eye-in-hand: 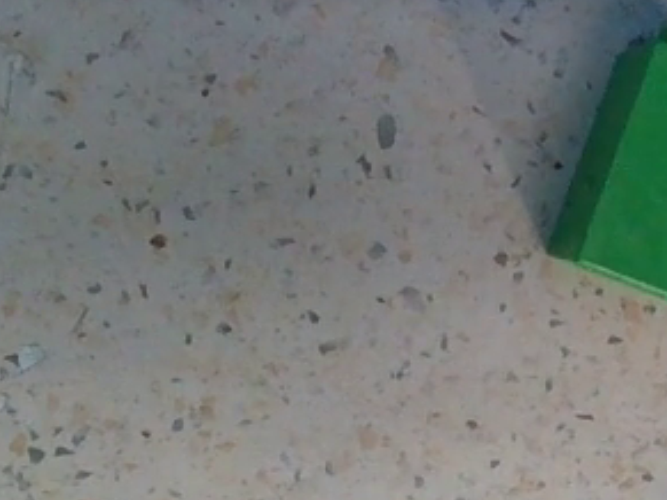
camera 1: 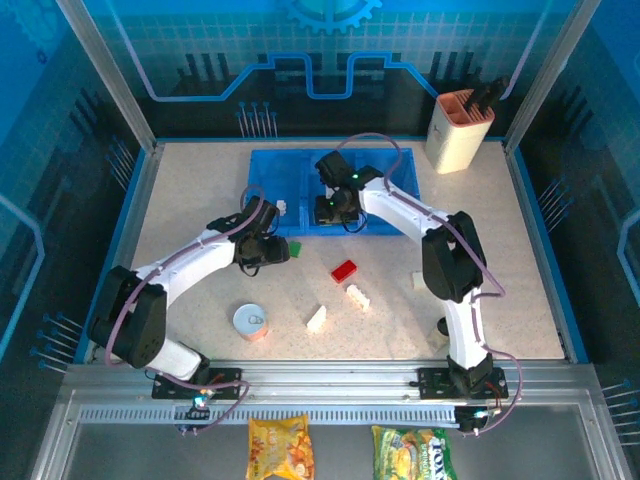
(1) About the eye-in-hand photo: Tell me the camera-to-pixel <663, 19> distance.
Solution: 15.4 cm
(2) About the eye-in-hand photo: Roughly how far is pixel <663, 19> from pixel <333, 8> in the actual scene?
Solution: 5.8 cm
